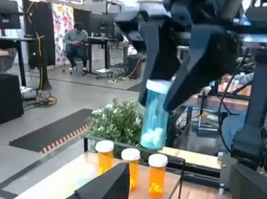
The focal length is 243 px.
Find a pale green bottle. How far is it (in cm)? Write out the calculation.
Pixel: (154, 120)
Opposite edges: (144, 113), (168, 116)
Apparent size = √((168 - 144)² + (116 - 113)²) = 24 px
Physical size ≈ 2.1 cm
Depth = focal length × physical size / apparent size = 243 × 2.1 / 24 = 21.3 cm
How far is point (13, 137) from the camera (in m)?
2.77
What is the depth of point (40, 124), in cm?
319.2
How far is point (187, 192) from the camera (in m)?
0.63
